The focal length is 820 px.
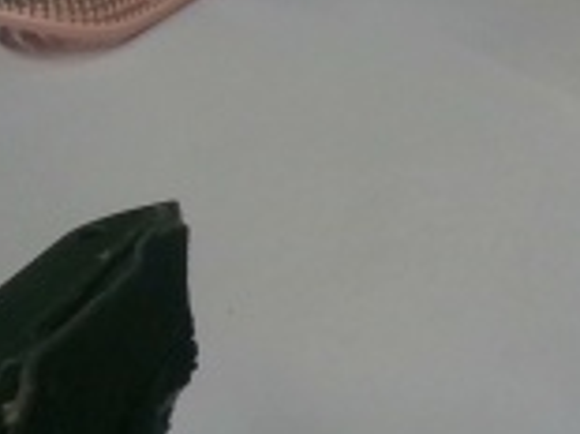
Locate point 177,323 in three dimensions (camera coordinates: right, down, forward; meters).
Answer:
(-0.012, 0.011, 0.092)

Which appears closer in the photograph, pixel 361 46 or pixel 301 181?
pixel 301 181

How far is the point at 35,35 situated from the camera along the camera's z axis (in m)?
0.394

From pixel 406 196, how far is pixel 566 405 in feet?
0.314

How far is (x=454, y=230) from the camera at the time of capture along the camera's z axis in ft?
0.804

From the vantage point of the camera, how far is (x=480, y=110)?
29.8 cm

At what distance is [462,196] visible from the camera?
25.8 centimetres

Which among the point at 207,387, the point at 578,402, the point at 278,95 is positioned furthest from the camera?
the point at 278,95

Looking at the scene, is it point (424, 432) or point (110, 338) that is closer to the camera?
point (110, 338)

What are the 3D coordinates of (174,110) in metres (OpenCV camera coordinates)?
(-0.043, -0.041, 0.326)

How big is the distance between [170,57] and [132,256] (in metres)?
0.290

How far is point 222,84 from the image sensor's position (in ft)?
1.107

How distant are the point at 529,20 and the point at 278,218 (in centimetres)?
16.9

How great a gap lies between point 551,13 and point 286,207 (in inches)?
6.88

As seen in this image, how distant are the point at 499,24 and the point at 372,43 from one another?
58 mm

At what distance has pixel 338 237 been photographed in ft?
0.824

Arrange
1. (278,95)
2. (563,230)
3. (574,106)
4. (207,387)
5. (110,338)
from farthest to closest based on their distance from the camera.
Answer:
(278,95) → (574,106) → (563,230) → (207,387) → (110,338)

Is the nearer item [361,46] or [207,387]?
[207,387]

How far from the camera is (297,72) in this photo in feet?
1.109

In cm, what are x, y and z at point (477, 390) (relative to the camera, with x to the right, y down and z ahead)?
(4.6, 4.3, 19.6)

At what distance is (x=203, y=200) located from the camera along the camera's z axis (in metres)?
0.276

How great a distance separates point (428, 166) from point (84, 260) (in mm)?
202

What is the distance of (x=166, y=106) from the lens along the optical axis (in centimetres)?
33.0
